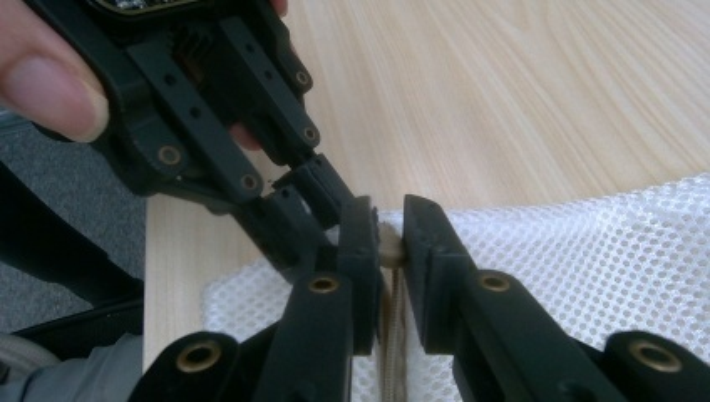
Depth estimate for the spot at column 417, row 121, please. Report lengths in cm. Leave out the unit.
20.2
Depth-wise, the spot at column 121, row 295 or the spot at column 56, row 32: which comes first?
spot at column 56, row 32
The spot at column 144, row 340 from the spot at column 121, row 295, distance in cm? Leave out the unit.
25.0
